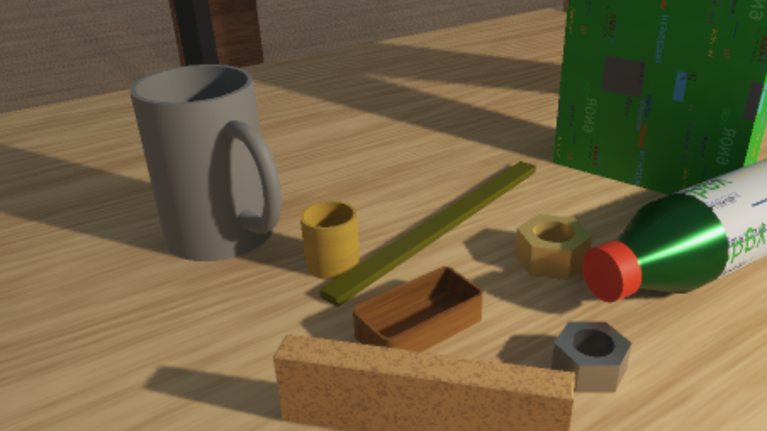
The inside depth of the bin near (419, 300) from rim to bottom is 0.6 inches.
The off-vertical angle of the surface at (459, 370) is 90°.
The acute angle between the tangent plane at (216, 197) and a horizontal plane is 90°.
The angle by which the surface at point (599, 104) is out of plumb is 0°.
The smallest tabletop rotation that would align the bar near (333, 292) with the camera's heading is 43°.
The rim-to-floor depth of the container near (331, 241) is 1.3 inches.
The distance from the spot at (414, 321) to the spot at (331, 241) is 2.6 inches.
